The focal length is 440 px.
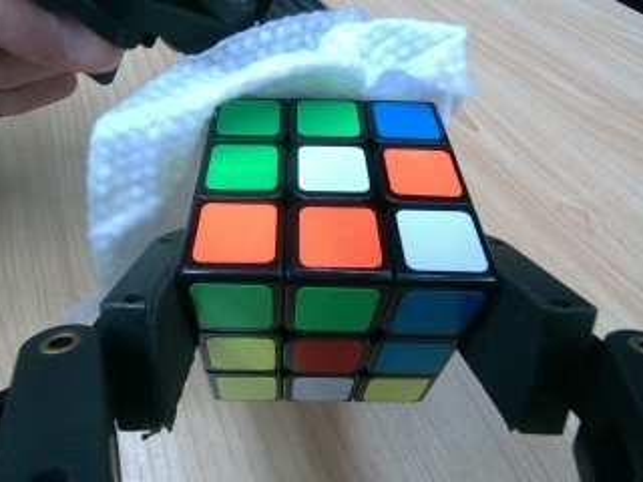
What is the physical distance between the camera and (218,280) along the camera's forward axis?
67 millimetres

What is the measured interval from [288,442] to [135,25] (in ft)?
0.46

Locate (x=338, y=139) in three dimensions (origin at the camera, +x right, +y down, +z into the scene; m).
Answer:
(0.003, -0.020, 0.088)

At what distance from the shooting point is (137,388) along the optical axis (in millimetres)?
62

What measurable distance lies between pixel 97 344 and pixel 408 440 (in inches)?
5.22

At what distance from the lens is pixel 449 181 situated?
0.08m

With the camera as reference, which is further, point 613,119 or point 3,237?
point 613,119

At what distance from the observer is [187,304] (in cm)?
7.1

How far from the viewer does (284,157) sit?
0.275 ft

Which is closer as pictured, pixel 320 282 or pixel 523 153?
pixel 320 282

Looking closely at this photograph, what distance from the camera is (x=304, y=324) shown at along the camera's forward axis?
76mm

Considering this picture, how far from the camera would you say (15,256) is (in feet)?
0.65

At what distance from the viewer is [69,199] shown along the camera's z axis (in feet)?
0.72

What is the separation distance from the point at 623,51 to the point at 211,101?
1.104ft

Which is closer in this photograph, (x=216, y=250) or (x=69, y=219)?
(x=216, y=250)

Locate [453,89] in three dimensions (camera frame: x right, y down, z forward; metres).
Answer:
(0.028, -0.033, 0.097)

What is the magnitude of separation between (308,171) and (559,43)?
0.33m

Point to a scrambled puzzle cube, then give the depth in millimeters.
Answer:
[332,229], 73 millimeters
